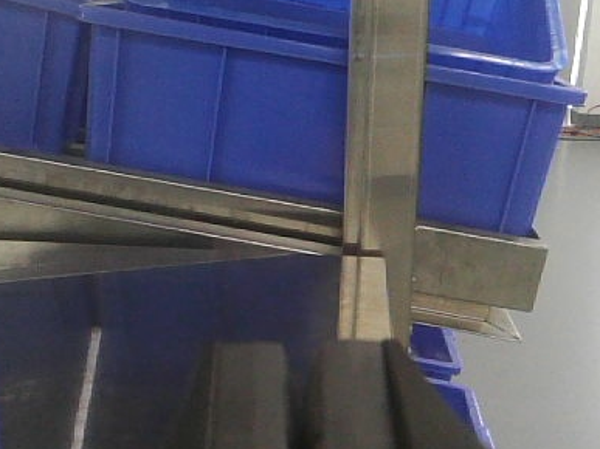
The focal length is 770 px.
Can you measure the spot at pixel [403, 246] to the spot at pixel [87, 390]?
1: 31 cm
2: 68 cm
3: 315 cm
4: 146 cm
1
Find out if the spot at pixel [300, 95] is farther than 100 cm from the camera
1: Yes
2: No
2
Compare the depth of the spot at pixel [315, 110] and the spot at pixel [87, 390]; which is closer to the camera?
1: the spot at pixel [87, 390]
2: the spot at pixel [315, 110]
1
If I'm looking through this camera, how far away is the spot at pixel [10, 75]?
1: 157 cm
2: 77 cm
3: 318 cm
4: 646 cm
2
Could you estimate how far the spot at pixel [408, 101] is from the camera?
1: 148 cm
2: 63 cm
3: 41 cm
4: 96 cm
2
